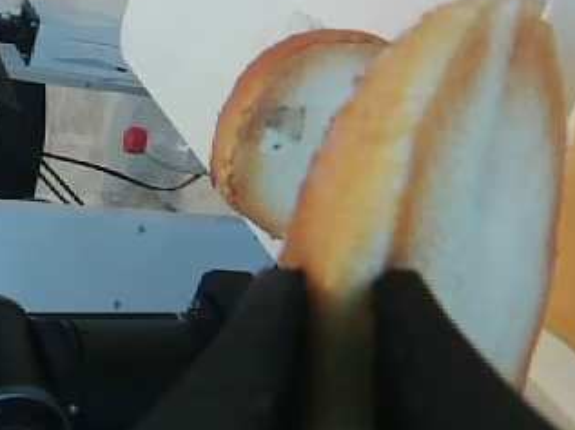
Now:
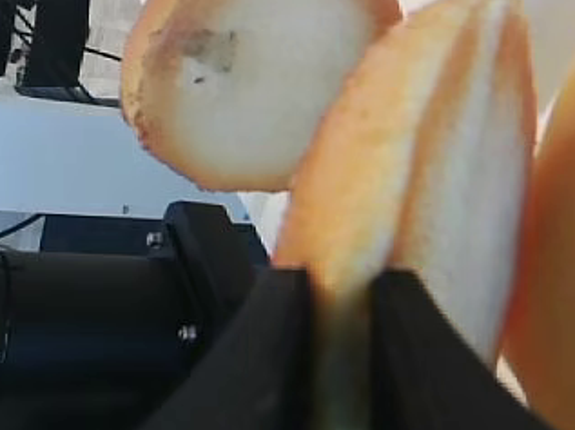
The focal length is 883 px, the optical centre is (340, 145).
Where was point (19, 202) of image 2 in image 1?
hidden
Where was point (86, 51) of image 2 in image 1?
[42, 164]
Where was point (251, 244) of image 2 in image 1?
hidden
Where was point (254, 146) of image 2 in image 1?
hidden
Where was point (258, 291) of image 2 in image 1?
on the gripper
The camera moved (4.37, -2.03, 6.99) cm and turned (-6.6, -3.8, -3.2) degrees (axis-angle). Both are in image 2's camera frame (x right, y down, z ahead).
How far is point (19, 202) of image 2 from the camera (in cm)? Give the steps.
In image 1: hidden, so can't triangulate
Estimated depth ≈ 92.7 cm
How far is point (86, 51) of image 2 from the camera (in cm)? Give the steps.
In image 1: (42, 164)
Lens distortion: small
Corrected for the turn = (42, 164) rotated by (6.6, 3.8, 3.2) degrees = (107, 48)
Parallax in x = 107 - 86 = 21 px
Pixels from centre = 107 - 340 = -233 px
Depth = (focal length × move right - pixels from centre × move ahead) / parallax = (883 × 4.37 - (-233) × 6.99) / 21 = (3858.71 - (-1628.67)) / 21 = 5487.38 / 21 = 261.3 cm
